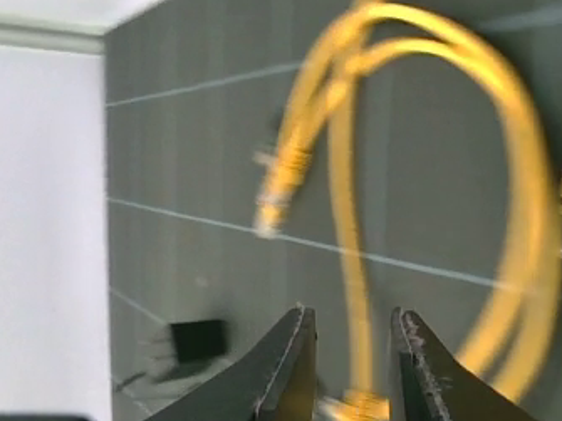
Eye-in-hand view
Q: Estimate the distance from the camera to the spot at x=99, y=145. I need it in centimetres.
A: ~84.9 centimetres
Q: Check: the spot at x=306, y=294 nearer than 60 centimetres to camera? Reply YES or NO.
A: YES
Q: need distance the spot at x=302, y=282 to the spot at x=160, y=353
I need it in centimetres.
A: ~16.2 centimetres
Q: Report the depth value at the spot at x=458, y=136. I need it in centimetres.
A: ~28.8 centimetres
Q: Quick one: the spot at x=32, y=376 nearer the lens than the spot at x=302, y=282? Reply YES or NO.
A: NO
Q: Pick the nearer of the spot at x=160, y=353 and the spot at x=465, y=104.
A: the spot at x=465, y=104
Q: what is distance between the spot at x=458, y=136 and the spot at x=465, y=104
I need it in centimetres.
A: ~1.4 centimetres
